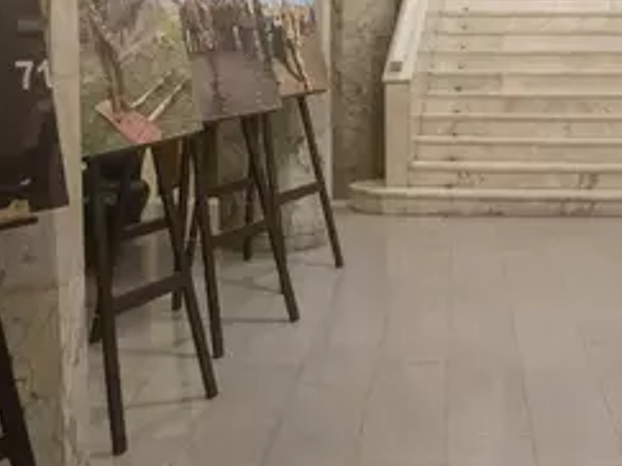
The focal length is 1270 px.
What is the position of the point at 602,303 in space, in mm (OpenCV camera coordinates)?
(1531, 376, 6603)

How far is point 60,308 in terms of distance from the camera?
12.8ft

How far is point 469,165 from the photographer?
994cm

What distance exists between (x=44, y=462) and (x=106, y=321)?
0.74 m

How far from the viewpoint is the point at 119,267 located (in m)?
7.86

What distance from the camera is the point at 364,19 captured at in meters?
11.1

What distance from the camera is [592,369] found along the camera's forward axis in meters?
5.40

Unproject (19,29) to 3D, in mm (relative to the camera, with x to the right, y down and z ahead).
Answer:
(-717, -508, 3259)

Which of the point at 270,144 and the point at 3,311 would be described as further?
the point at 270,144

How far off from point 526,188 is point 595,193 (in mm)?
563

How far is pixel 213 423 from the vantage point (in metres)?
4.91

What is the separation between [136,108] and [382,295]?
2646mm

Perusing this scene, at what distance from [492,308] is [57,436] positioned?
3106 millimetres

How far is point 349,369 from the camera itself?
5537 millimetres

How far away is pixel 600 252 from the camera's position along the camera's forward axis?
7959 mm

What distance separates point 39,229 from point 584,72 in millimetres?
8096

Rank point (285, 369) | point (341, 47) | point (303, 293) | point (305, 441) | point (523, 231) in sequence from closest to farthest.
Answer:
point (305, 441), point (285, 369), point (303, 293), point (523, 231), point (341, 47)

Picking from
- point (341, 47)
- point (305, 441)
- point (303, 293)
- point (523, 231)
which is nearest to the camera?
point (305, 441)

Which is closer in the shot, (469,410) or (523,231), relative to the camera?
(469,410)

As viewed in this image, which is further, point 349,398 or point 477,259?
point 477,259

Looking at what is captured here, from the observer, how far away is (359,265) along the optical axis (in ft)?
25.5

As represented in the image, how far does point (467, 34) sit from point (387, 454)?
8.12 m

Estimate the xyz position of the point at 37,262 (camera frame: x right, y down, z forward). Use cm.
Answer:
(-78, 8, 383)
